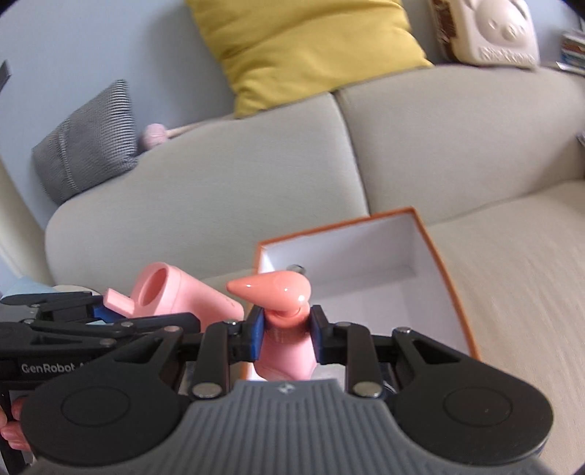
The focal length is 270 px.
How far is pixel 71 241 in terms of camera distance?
0.519 m

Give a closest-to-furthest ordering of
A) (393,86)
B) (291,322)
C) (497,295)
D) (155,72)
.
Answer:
(291,322) → (497,295) → (393,86) → (155,72)

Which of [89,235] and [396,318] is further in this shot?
[89,235]

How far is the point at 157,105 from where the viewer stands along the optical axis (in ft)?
1.724

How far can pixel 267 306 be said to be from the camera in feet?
0.378

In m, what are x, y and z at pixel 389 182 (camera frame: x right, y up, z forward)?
(0.156, 0.106, 0.426)

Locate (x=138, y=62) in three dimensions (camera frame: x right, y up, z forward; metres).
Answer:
(-0.372, 0.438, 0.459)

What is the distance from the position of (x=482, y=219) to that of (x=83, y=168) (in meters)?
0.818

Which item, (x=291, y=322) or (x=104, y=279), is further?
(x=104, y=279)

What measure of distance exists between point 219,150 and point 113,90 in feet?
1.009

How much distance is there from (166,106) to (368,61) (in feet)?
1.487

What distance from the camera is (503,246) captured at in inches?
12.91

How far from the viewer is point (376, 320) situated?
0.315 metres

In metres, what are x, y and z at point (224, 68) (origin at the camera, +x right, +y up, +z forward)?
(-0.140, 0.356, 0.448)

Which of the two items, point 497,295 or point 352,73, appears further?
point 352,73

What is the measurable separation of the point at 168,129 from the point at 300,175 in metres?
0.373

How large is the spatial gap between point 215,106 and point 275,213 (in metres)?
0.303

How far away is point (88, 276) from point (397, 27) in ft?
2.864

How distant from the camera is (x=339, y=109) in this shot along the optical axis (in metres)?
0.401

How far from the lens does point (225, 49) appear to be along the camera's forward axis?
1.364ft

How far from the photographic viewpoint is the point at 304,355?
0.127m

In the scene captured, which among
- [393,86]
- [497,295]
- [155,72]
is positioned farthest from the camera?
[155,72]

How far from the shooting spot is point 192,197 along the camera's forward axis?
0.456 m
